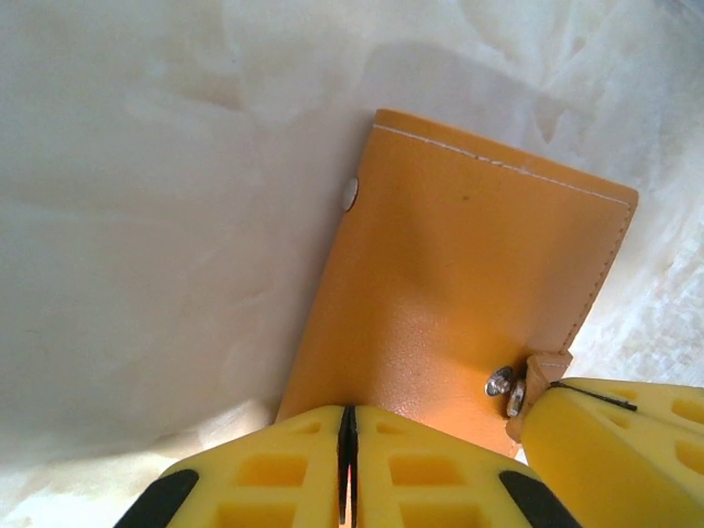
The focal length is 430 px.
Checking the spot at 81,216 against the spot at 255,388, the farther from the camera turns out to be the spot at 255,388.
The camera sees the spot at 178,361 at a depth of 8.1 centimeters.
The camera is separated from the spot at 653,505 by 6.9 centimeters.
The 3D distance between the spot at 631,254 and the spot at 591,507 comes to 13.7 centimeters.
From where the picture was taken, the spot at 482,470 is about 6.3 centimeters away.
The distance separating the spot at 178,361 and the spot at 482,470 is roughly 5.5 centimeters.
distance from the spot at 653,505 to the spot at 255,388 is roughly 7.5 centimeters
